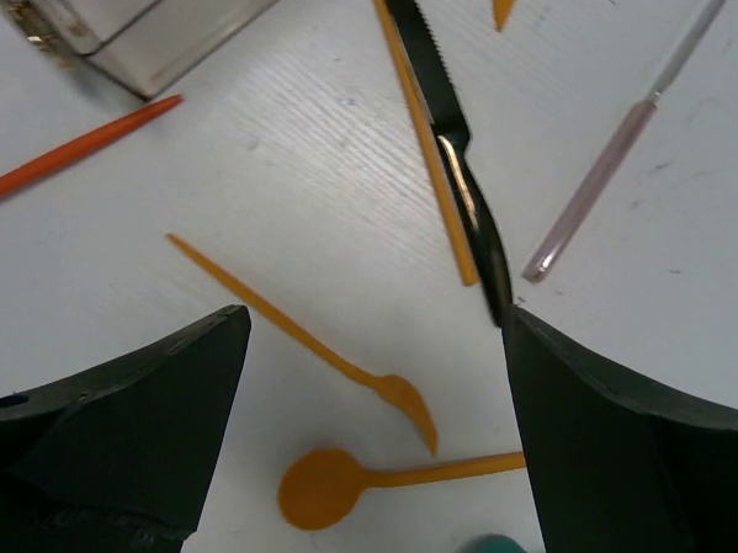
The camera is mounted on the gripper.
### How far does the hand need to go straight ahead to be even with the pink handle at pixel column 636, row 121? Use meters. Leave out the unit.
0.150

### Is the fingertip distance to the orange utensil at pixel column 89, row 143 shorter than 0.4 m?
yes

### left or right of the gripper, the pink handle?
right

